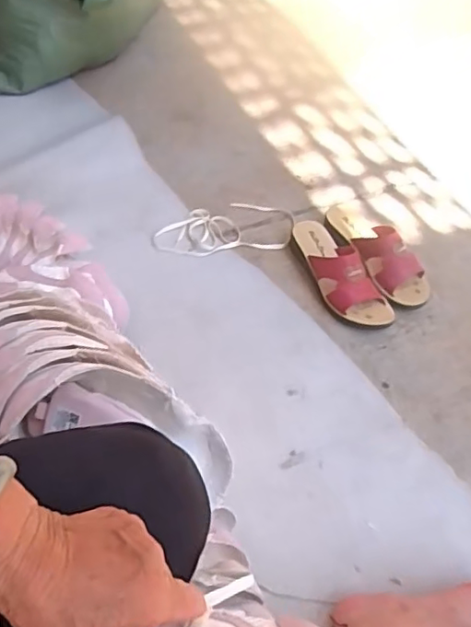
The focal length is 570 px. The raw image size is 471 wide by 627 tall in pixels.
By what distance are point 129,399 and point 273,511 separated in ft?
1.025

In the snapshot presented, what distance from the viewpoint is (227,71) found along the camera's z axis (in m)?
1.299

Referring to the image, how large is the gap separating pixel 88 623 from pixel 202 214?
0.818 m

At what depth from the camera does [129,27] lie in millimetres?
1173

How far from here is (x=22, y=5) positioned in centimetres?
102.8

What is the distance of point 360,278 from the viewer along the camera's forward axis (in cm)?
90.9

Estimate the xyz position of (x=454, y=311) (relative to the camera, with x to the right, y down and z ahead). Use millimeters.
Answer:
(346, -8, 977)

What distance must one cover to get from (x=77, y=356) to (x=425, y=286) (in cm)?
64.1

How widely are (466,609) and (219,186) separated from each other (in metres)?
0.730

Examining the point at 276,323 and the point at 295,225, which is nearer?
the point at 276,323

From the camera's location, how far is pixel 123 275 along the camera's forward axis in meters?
0.914

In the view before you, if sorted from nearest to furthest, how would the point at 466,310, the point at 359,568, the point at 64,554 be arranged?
the point at 64,554 → the point at 359,568 → the point at 466,310

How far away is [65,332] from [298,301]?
18.62 inches

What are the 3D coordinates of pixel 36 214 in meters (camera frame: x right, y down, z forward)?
(-0.290, -0.145, 0.791)

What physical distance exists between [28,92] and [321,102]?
0.639 meters

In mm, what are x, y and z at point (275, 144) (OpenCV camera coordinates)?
(79, -349, 1162)

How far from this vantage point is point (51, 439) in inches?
16.16

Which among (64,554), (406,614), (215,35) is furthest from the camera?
(215,35)

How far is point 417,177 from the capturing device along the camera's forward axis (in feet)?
3.813

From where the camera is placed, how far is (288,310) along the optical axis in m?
0.910

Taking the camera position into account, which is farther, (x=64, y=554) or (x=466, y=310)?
(x=466, y=310)

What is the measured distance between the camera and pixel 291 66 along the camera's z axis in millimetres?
1372

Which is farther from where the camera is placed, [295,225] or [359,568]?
[295,225]
